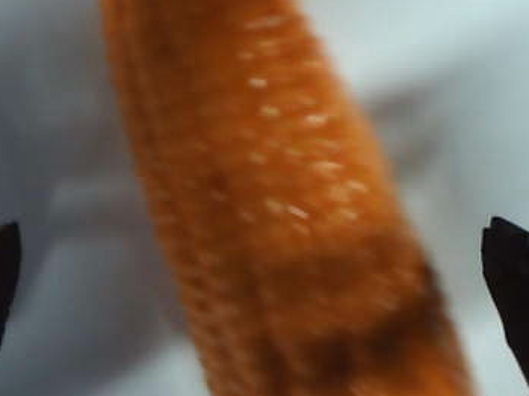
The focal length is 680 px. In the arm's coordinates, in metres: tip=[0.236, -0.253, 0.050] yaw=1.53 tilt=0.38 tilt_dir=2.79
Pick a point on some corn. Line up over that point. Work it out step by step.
Corn: pixel (322, 331)
Spot straight below the gripper: (254, 243)
Offset right in the picture ≈ 0.008 m
Offset up in the picture ≈ -0.010 m
Picture right, in the arm's axes = (cos(yaw), sin(yaw)) = (cos(1.53), sin(1.53)) = (0.041, 0.999)
Picture up, in the arm's axes = (-sin(yaw), cos(yaw)) = (-0.999, 0.041)
Move = offset right × picture right + offset up × picture up = 0.008 × (0.041, 0.999) + (-0.010) × (-0.999, 0.041) = (0.010, 0.008) m
Goal = tip + move = (0.236, -0.253) + (0.010, 0.008) = (0.246, -0.245) m
Length of the move = √(0.010² + 0.008²) = 0.013 m
Lined up before moving (within 0.02 m)? 0.013 < 0.02, so yes
